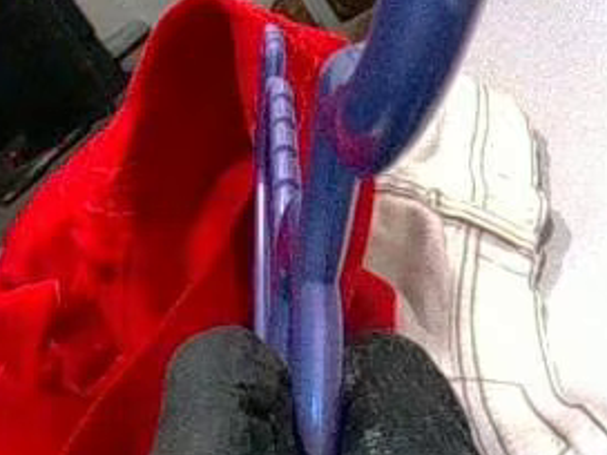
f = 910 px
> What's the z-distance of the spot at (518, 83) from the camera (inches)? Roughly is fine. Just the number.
23
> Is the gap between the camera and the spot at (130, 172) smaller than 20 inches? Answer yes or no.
yes
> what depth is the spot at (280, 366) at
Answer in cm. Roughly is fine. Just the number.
8
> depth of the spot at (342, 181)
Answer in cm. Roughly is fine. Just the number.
8
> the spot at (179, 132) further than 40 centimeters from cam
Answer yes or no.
no
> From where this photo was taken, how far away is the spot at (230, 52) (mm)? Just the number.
252
